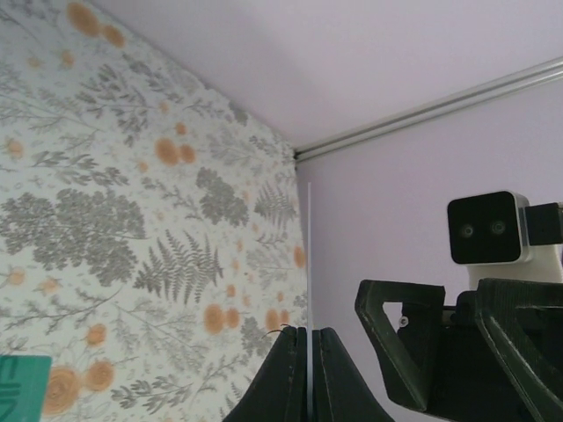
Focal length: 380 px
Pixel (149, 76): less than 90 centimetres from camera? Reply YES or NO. YES.
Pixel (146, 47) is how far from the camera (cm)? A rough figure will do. 54 centimetres.
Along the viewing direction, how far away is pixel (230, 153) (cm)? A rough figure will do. 66 centimetres.
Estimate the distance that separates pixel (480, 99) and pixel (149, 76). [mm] 621 millimetres.
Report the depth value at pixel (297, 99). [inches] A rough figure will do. 29 inches.
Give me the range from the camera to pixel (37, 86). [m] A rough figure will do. 0.39 metres.
